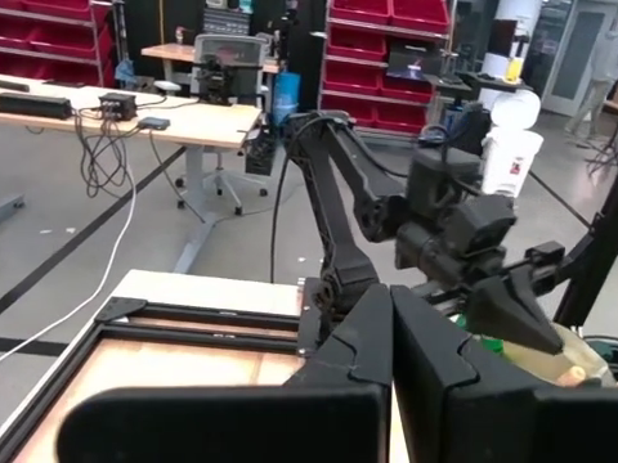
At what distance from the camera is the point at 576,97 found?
5.047 meters

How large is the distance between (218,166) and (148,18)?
199.0 cm

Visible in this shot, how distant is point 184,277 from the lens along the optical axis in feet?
2.704

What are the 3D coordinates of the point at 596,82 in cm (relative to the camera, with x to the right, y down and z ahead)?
(354.1, -183.7, 476.9)

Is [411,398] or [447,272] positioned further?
[447,272]

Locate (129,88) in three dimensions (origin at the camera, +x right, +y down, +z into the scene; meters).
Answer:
(-1.546, -1.246, 3.790)

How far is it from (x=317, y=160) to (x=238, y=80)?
225.5 cm

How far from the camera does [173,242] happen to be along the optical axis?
8.403 ft

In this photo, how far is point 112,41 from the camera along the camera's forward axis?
13.553 ft

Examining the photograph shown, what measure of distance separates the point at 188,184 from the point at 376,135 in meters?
2.350

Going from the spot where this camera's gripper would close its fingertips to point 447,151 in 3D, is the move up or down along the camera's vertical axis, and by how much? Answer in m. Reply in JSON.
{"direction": "up", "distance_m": 0.100}

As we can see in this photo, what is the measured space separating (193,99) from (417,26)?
2.481m

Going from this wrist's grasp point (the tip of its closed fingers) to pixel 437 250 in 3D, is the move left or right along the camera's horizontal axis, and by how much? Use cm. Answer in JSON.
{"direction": "right", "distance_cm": 10.4}

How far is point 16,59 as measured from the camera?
410.8 centimetres

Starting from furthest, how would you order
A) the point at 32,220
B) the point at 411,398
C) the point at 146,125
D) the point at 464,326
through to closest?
the point at 32,220, the point at 146,125, the point at 464,326, the point at 411,398

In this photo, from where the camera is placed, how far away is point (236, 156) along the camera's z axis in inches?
143.38

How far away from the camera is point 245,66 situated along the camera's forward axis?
2659mm

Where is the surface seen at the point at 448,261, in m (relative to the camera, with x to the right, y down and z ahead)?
(0.131, 0.028, 0.380)

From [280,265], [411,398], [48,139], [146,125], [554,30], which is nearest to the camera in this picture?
[411,398]

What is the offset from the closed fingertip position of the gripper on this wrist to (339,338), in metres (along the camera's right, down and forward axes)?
(-0.016, -0.001, -0.034)

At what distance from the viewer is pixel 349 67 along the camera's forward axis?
4.068 meters

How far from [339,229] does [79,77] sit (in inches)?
172.85

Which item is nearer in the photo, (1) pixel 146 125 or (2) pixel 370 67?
(1) pixel 146 125

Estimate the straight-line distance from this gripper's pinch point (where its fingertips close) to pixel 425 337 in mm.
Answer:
35

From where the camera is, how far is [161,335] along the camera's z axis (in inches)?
26.51

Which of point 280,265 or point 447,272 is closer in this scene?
point 447,272

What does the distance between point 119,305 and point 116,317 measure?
27 mm
